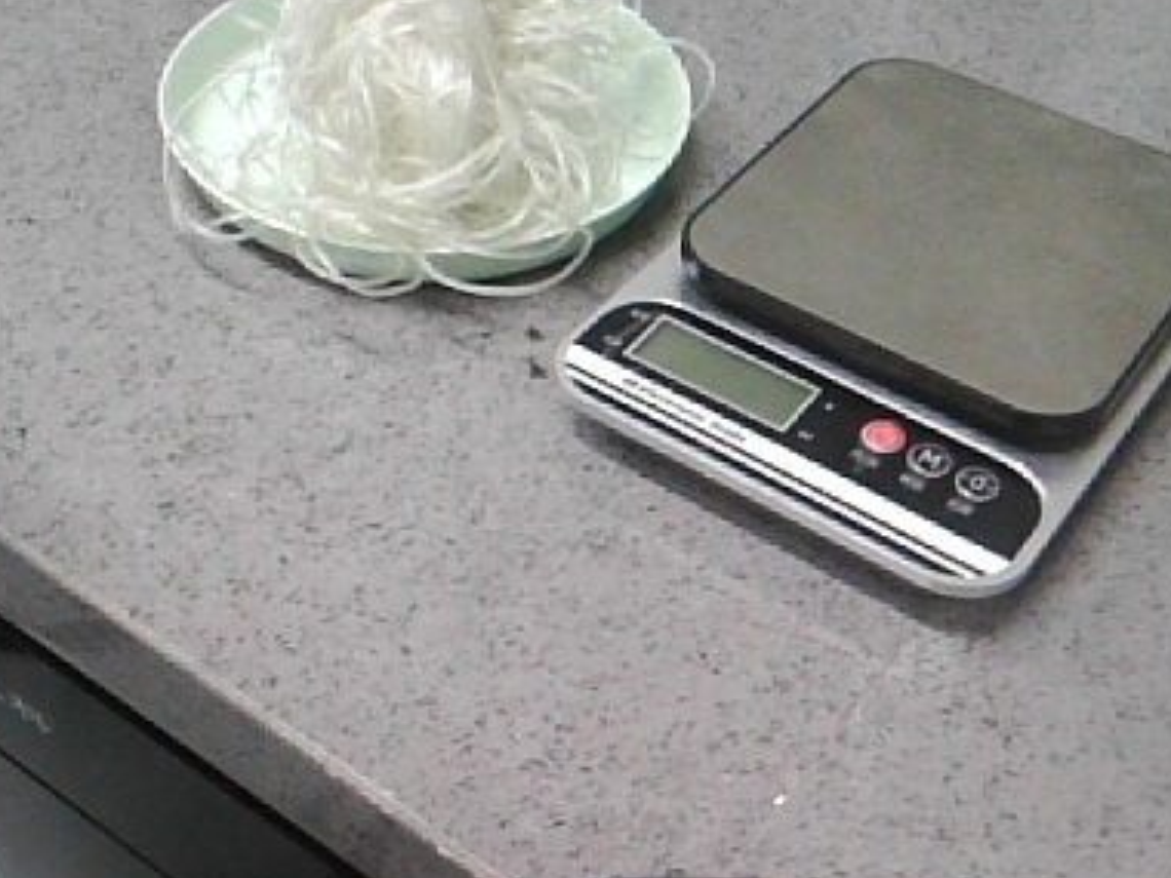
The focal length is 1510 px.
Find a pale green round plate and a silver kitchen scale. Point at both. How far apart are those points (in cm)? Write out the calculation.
Pale green round plate: at (217, 87), depth ~ 54.7 cm
Silver kitchen scale: at (922, 315), depth ~ 43.8 cm
Difference across the image ~ 24.8 cm
Depth difference = 54.7 - 43.8 = 10.9 cm
Total distance = sqrt(difference across the image**2 + depth difference**2) = sqrt(24.8**2 + 10.9**2) = 27.1 cm
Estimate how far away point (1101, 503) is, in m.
0.442
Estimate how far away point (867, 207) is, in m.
0.470
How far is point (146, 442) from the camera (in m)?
0.443
